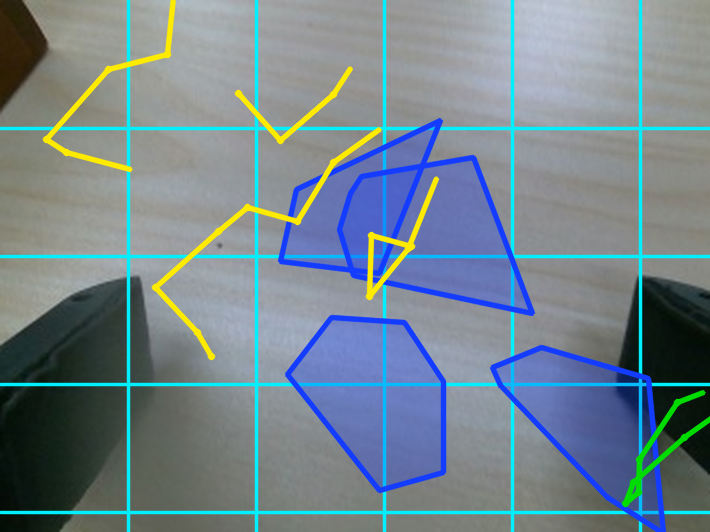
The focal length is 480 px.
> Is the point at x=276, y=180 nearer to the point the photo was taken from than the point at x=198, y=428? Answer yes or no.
No.
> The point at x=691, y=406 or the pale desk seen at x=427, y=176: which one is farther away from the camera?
The pale desk seen at x=427, y=176.
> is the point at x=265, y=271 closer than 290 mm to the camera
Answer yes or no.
Yes.
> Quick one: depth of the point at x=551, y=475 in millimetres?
102 mm.
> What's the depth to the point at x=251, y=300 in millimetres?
116 mm.
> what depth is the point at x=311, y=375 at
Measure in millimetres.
109 mm.
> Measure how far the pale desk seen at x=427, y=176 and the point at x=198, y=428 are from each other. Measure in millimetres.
85 mm.
